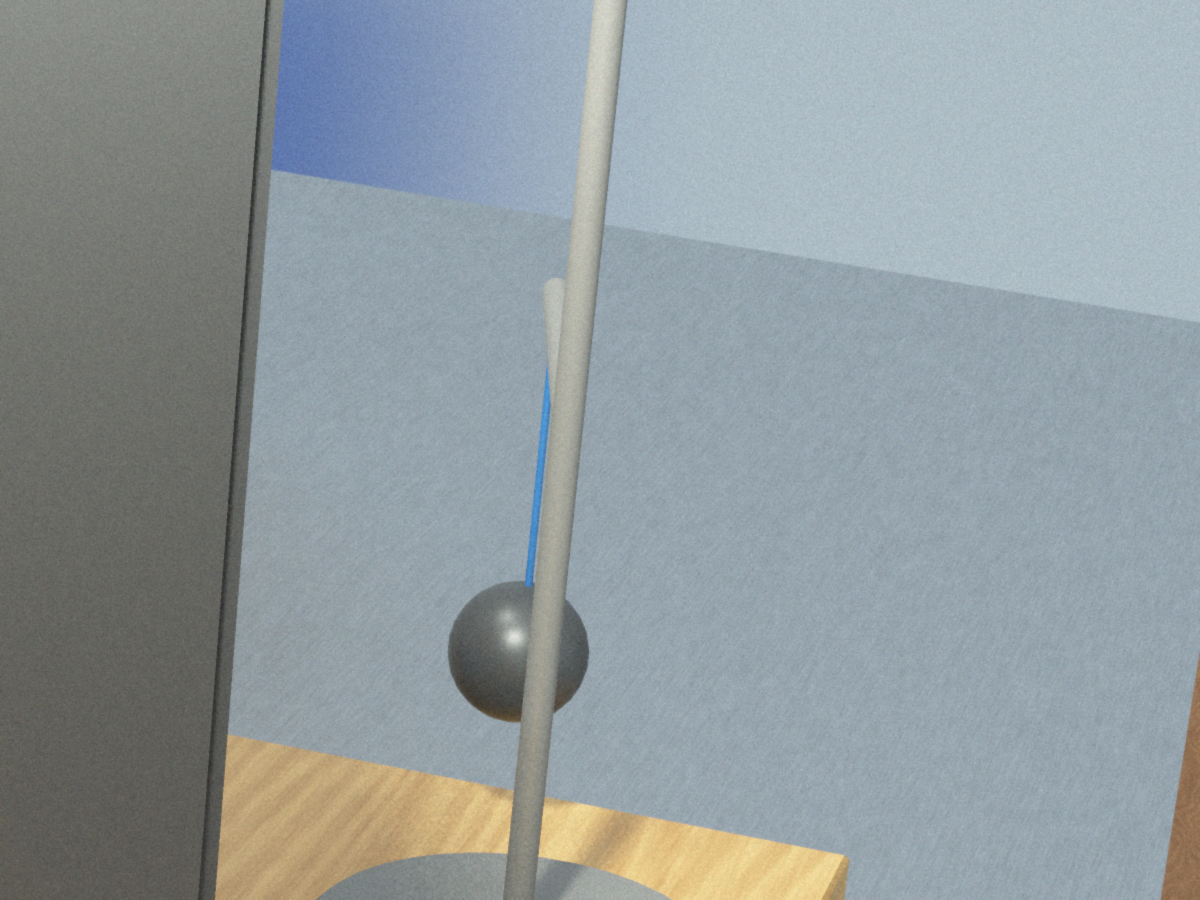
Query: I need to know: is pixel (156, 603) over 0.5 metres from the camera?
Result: Yes
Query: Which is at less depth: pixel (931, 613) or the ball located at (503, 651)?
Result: The ball located at (503, 651)
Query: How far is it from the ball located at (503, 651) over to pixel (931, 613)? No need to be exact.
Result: 3.0 metres
